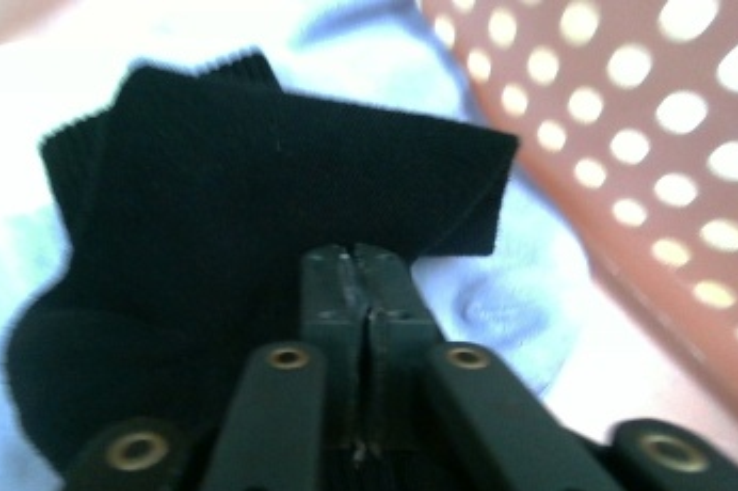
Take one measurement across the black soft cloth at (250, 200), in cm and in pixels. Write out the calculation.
Physical size ≈ 9.3 cm
Edge pixels: (6, 358), (388, 111)
Apparent size = √((388 − 6)² + (358 − 111)²) = 455 px
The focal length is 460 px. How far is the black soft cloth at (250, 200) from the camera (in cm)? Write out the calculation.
Distance = focal length × physical size ÷ apparent size = 460 × 9.3 ÷ 455 = 9.4 cm
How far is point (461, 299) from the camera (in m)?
0.14
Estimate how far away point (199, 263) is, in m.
0.10
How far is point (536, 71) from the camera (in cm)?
12.3
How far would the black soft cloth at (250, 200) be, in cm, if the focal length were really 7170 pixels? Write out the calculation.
Distance = focal length × physical size ÷ apparent size = 7170 × 9.3 ÷ 455 = 146.6 cm
